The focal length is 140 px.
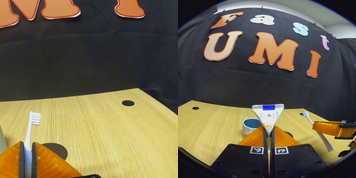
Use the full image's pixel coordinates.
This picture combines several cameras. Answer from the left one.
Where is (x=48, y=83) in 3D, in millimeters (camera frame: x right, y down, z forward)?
(-173, -26, 575)

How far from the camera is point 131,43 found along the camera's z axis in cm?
54.6

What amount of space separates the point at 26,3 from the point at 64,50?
0.264m

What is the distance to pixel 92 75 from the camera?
59.0 cm

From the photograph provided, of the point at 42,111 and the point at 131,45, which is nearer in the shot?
the point at 42,111

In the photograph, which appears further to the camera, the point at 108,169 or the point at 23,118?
the point at 23,118

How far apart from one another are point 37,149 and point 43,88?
0.494m

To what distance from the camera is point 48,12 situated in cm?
43.1

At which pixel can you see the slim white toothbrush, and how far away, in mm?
(32, 120), 162 mm

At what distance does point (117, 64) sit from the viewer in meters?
0.584

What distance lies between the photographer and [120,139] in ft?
1.126

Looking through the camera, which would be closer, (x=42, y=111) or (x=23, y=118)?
(x=23, y=118)

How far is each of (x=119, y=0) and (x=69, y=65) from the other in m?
0.388

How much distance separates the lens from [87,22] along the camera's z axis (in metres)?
0.477

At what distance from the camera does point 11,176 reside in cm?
6.8

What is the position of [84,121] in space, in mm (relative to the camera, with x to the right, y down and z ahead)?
(-8, 115, 432)

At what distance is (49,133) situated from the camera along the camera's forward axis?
366mm

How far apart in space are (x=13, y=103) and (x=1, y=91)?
0.099 metres

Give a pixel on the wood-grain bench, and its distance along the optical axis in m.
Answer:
(114,140), 0.341 m
